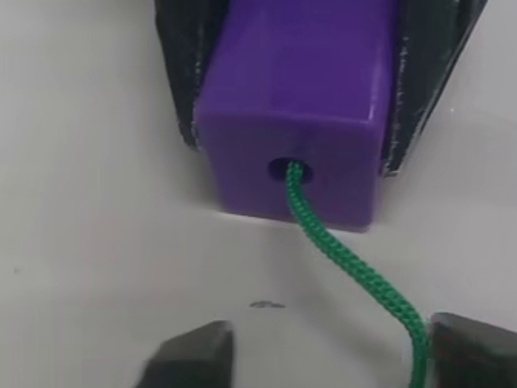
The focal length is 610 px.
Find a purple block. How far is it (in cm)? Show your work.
Location: (297, 85)
Endpoints: (203, 86), (386, 111)
Size in the image = √((386 - 203)² + (111 - 86)²) = 185 px
Real size ≈ 2.7 cm
Distance = focal length × real size / size in the image = 610 × 2.7 / 185 = 8.9 cm
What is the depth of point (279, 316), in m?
0.109
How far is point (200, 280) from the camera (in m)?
0.112
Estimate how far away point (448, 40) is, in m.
0.089
